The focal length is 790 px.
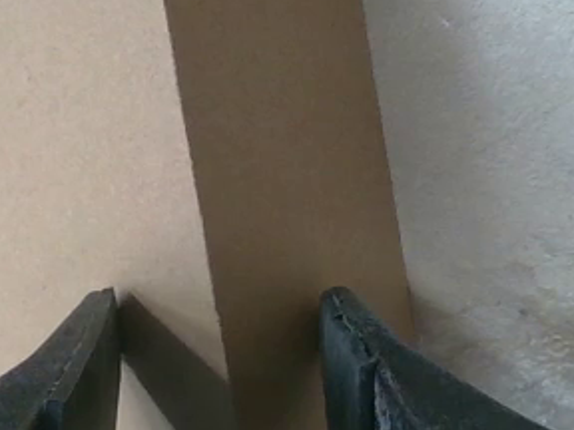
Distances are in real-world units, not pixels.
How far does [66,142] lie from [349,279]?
61 mm

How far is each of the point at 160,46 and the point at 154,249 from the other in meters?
0.035

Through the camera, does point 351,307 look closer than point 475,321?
Yes

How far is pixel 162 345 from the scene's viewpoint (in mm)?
137

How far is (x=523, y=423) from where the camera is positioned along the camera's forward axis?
8.4 cm

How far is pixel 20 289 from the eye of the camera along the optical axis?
0.165 m

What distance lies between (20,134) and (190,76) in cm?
4.8

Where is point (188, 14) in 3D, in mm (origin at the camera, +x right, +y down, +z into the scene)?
(-17, -33, 130)

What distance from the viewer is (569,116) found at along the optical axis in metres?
0.150

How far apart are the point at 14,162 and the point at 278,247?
2.39 inches

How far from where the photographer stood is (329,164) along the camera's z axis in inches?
6.15

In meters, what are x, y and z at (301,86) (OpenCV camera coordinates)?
(0.003, -0.025, 0.151)

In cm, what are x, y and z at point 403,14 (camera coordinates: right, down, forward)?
(2.5, -4.3, 16.9)

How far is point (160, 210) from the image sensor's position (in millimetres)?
133

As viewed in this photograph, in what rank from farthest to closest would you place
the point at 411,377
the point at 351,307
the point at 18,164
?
the point at 18,164 → the point at 351,307 → the point at 411,377

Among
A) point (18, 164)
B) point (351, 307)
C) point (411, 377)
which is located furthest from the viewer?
point (18, 164)

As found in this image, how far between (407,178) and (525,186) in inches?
1.04

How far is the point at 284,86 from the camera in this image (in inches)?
5.80

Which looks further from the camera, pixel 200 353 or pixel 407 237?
pixel 407 237

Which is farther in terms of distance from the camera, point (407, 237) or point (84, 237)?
point (407, 237)

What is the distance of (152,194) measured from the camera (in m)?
0.134

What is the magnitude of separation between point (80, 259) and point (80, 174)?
1.7 cm

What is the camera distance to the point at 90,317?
0.413ft
